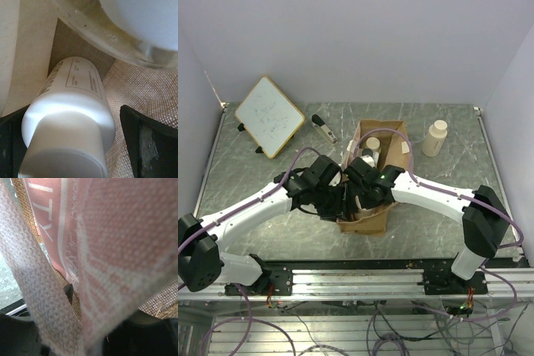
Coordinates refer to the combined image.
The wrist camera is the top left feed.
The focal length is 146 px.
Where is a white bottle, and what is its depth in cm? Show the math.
Pixel: (74, 111)
Edges: (23, 117), (112, 117)
Size in the image = 112 - 23 = 89 px
Actual size ~ 6.4 cm
Depth = focal length * actual size / size in the image = 146 * 6.4 / 89 = 10.5 cm
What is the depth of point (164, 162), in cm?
6.6
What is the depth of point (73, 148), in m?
0.072
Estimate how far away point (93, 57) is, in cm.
20.2
